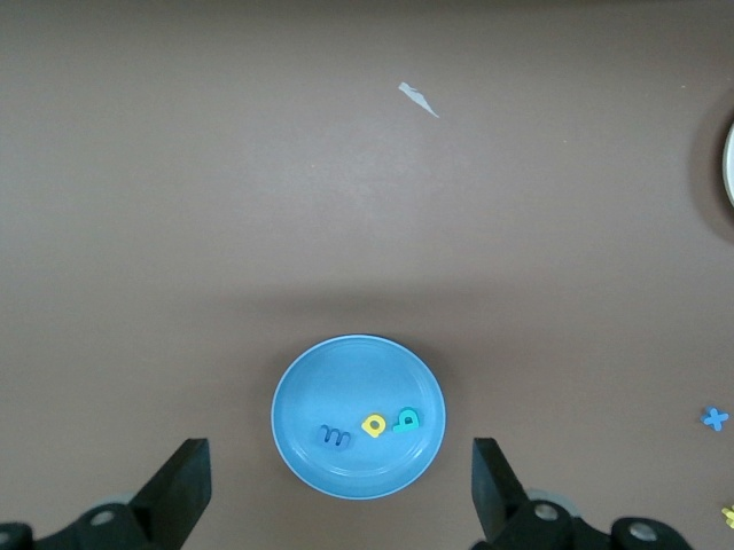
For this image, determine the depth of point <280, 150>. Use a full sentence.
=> From the lens, point <280, 150> is about 48.9 cm away.
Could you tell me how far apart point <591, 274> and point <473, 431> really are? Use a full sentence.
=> The vector from point <591, 274> to point <473, 431> has a length of 23.1 cm.
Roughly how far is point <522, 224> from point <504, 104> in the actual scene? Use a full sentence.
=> Point <504, 104> lies at a distance from point <522, 224> of about 13.3 cm.
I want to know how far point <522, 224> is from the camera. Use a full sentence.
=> Point <522, 224> has a depth from the camera of 50.4 cm.
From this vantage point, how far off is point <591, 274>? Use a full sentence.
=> From where the picture was taken, point <591, 274> is about 51.2 cm away.
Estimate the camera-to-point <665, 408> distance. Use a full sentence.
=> The distance from the camera to point <665, 408> is 53.3 cm.
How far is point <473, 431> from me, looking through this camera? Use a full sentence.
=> The distance from the camera to point <473, 431> is 53.3 cm.
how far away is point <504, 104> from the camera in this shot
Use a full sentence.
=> Measured from the camera, point <504, 104> is 48.7 cm away.
